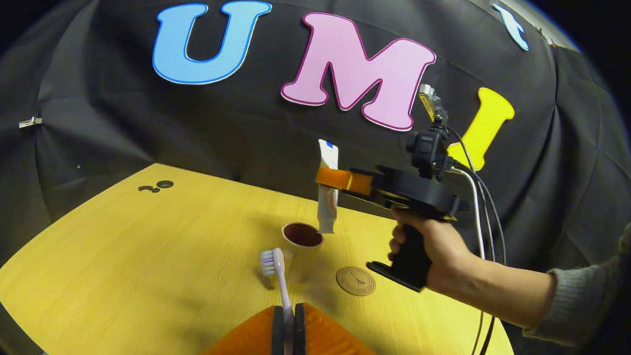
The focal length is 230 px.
<question>The round brown coaster @ <355, 280> from the yellow table @ <134, 280>, distance, in centimetres? A rough figure will do.</question>
<answer>42 cm</answer>
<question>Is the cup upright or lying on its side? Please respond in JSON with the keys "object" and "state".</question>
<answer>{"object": "cup", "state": "upright"}</answer>
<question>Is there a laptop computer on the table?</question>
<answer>No, there is no laptop computer on the table.</answer>
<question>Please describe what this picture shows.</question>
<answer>A gripper in the foreground holds a toothbrush over a yellowish table while a person's hand operates a second gripper holding a white tube, with large colourful letters on a dark backdrop behind them.</answer>
<question>Please give distance of the spot at pixel <268, 153> from the toothbrush @ <277, 267>. [centimetres] A rough figure will do.</question>
<answer>54 cm</answer>
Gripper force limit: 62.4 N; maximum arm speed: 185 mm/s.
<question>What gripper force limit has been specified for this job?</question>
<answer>62.4 N</answer>
